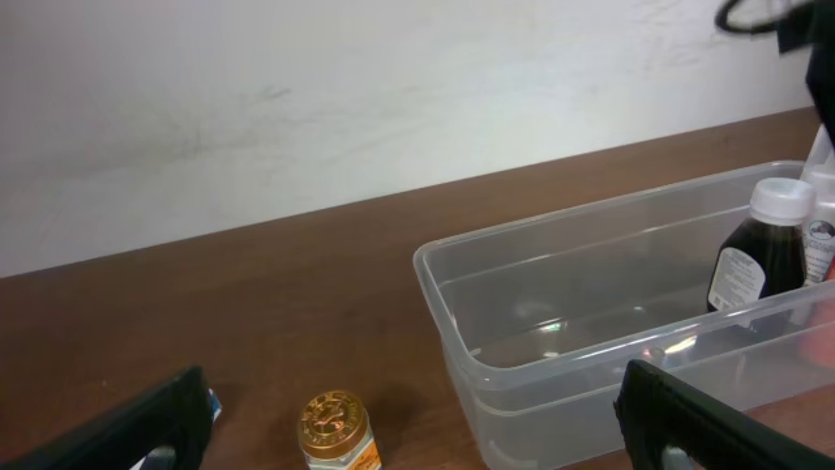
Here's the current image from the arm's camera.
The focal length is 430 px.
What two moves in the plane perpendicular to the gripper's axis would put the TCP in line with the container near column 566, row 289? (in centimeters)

12 cm right, then 12 cm down

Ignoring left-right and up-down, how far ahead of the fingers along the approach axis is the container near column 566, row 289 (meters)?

approx. 0.22 m

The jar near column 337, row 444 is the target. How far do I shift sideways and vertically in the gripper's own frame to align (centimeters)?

4 cm left, then 13 cm down

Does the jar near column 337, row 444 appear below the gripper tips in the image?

yes

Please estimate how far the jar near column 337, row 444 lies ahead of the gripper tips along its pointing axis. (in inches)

approx. 3 in

